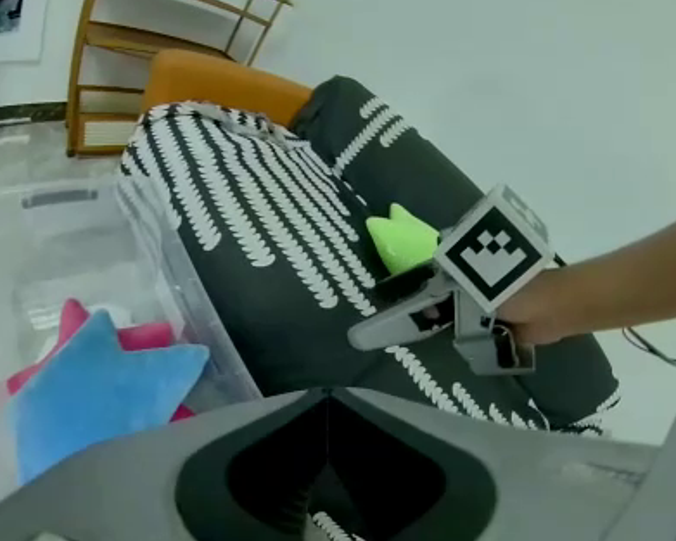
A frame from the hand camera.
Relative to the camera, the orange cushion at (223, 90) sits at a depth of 60.2 centimeters.
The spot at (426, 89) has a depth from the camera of 76.7 centimeters.
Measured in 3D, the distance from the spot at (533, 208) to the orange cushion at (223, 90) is 97.7 centimeters.
